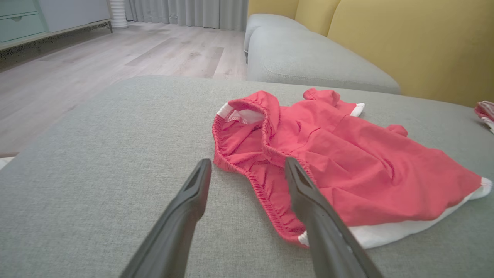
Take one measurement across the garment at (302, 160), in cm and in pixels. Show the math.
Actual span ~ 26.5 cm
Opposite edges: (217, 113), (425, 228)
Span in the image = sqrt((425 - 217)**2 + (228 - 113)**2) = 238 px
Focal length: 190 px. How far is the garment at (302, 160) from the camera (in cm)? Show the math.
Depth = focal length * actual span / span in the image = 190 * 26.5 / 238 = 21.2 cm
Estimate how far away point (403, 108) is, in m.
0.396
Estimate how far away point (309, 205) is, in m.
0.077
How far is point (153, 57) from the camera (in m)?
1.737
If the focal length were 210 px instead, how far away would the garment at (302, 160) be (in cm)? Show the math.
Depth = focal length * actual span / span in the image = 210 * 26.5 / 238 = 23.4 cm
